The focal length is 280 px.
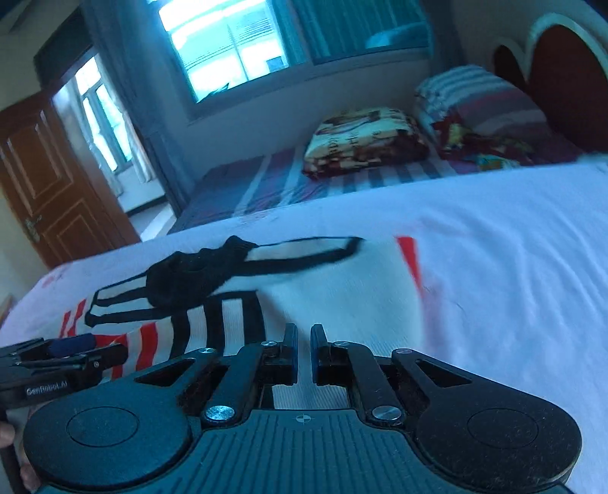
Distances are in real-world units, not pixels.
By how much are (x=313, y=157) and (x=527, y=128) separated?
893mm

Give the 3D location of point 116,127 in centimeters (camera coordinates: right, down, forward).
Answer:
(-260.2, -186.1, 294.2)

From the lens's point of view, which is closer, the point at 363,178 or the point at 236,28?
the point at 363,178

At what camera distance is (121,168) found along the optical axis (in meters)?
3.208

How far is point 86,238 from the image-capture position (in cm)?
176.1

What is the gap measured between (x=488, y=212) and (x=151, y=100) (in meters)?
1.904

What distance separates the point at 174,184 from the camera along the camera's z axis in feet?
5.504

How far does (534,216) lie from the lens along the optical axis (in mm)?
219

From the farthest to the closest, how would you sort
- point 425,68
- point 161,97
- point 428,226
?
point 161,97
point 425,68
point 428,226

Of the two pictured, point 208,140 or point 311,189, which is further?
point 208,140

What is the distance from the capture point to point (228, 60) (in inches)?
58.00

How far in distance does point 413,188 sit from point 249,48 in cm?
176.4

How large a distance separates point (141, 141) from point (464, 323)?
1982 millimetres

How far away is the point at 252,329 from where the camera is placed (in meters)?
0.221

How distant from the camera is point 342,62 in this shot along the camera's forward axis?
1316 mm

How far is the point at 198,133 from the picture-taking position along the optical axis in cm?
160.4

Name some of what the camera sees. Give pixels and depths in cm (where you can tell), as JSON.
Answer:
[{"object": "sweater", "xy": [334, 296], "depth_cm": 21.1}, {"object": "wooden door", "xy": [49, 182]}, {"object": "white bedsheet", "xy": [494, 243], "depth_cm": 21.4}]

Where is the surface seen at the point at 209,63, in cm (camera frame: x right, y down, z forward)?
(-63.7, -133.2, 147.2)
